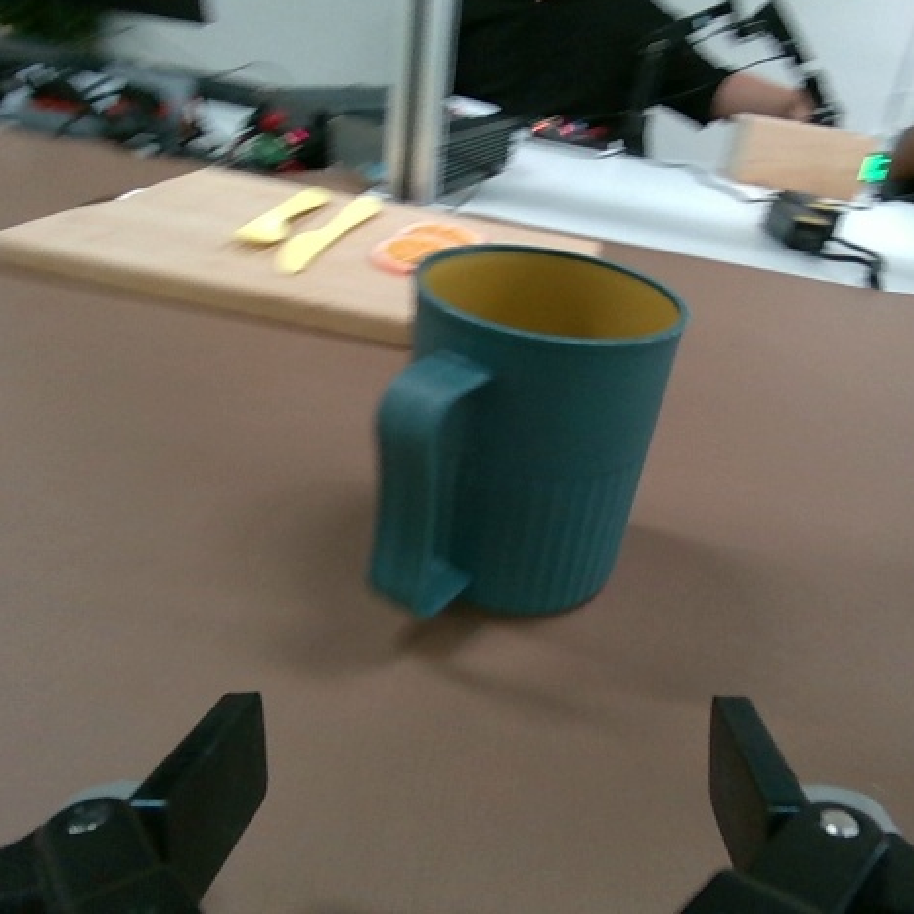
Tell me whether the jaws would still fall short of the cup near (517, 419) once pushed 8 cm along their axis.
no
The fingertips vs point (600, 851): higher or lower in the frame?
higher
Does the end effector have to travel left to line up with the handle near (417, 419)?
yes
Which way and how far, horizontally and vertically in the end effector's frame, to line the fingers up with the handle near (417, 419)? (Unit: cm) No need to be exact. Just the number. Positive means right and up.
(-2, 7)
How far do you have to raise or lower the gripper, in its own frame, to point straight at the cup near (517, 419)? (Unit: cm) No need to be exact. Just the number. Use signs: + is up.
7
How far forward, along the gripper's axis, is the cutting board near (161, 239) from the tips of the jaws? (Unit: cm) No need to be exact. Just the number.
30
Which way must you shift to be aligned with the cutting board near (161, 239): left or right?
left
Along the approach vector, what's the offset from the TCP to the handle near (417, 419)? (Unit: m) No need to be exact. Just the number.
0.03
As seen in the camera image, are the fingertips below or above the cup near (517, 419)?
below
